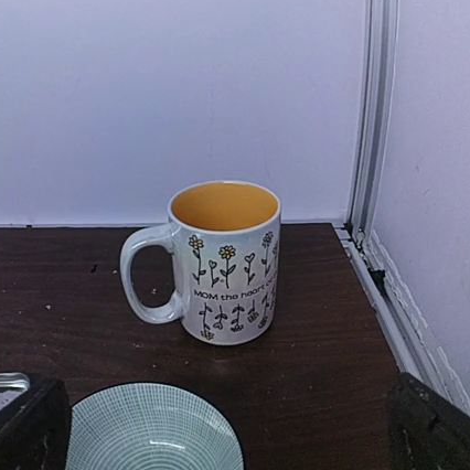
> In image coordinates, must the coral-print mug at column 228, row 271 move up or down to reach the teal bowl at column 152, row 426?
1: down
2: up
1
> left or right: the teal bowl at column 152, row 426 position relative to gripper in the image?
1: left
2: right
1
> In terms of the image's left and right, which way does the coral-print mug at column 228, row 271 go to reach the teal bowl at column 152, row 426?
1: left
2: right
1
